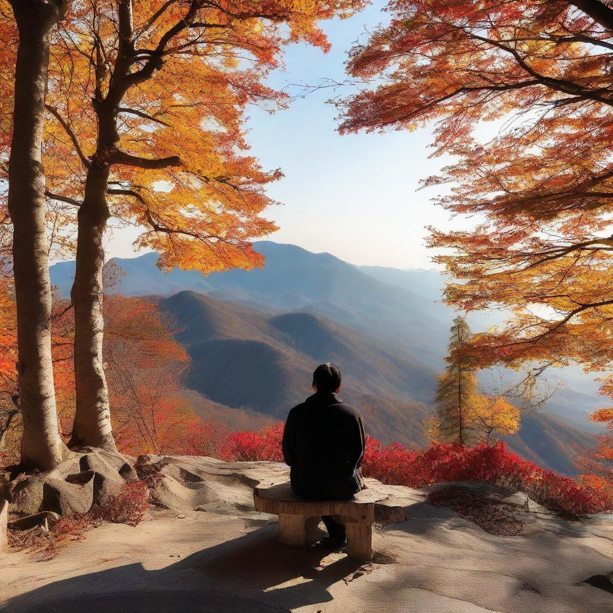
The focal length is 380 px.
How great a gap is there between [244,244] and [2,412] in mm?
8186

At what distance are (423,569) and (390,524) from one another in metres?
1.76

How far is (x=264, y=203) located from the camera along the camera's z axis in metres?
7.82

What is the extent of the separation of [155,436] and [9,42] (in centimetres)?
2202

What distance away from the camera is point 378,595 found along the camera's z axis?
105 inches

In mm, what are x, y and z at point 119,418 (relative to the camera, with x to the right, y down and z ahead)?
(-10386, 6198, 21203)

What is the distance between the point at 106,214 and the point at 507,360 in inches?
315

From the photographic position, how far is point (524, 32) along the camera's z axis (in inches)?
191

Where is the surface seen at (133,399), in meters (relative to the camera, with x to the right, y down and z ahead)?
(-10.42, 5.59, 22.95)

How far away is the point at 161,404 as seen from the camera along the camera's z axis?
2683cm

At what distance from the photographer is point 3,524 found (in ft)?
11.3

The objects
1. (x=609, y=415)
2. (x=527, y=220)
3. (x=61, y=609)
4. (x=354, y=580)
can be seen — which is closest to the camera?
(x=61, y=609)

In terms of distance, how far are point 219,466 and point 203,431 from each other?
25019 millimetres

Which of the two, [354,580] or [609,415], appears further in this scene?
[609,415]

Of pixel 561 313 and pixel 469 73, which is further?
pixel 561 313

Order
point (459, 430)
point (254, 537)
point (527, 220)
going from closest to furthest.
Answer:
point (254, 537), point (527, 220), point (459, 430)

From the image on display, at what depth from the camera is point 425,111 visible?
592 cm

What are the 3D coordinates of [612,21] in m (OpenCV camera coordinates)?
(3.21, -2.99, 4.02)

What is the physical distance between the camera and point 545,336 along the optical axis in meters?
7.54

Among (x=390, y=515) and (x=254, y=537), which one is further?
(x=390, y=515)

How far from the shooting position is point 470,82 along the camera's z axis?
5.44 m

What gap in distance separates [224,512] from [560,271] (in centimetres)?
718

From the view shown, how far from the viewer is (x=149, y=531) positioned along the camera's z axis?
163 inches
